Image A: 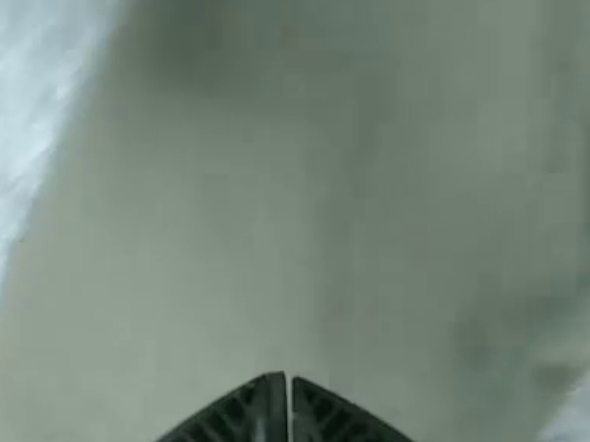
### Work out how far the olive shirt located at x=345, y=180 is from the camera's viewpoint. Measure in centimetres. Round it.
The olive shirt located at x=345, y=180 is at a depth of 19 cm.

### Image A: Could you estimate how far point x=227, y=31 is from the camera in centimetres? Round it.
Seen from the camera, point x=227, y=31 lies at a depth of 18 cm.

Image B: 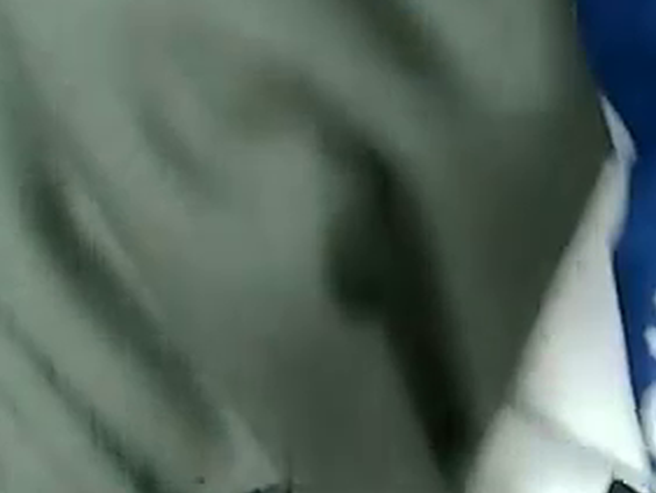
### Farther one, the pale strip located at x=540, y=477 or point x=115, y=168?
Looking at the pale strip located at x=540, y=477 and point x=115, y=168, the one further back is the pale strip located at x=540, y=477.

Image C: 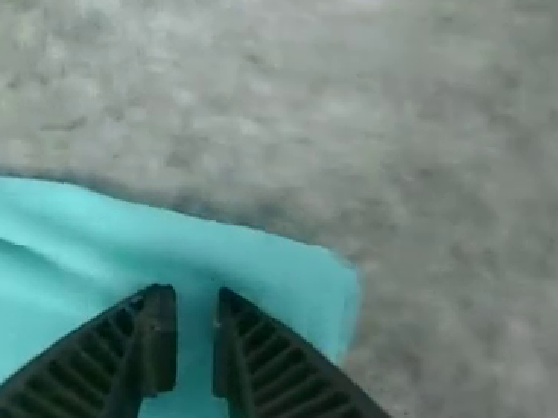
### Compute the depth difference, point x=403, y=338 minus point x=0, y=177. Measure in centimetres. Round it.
Along the optical axis, point x=403, y=338 lies beyond point x=0, y=177 by 2 cm.

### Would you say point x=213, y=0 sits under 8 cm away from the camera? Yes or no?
no

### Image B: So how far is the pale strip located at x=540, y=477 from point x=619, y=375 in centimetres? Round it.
Straight-line distance, the pale strip located at x=540, y=477 to point x=619, y=375: 2 cm.

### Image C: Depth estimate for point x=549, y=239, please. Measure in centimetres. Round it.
Point x=549, y=239 lies at roughly 14 cm from the camera.

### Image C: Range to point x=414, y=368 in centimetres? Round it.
Point x=414, y=368 has a depth from the camera of 14 cm.

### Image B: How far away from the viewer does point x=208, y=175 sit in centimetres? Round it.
The camera is separated from point x=208, y=175 by 12 cm.

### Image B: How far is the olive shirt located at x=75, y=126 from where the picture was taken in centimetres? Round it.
The distance between the lens and the olive shirt located at x=75, y=126 is 12 cm.

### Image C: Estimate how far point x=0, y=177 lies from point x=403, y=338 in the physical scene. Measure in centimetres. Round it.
The actual distance between point x=403, y=338 and point x=0, y=177 is close to 8 cm.

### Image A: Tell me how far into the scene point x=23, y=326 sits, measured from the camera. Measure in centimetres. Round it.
From the look of it, point x=23, y=326 is 21 cm from the camera.

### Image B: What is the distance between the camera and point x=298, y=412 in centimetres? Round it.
The range from the camera to point x=298, y=412 is 12 cm.

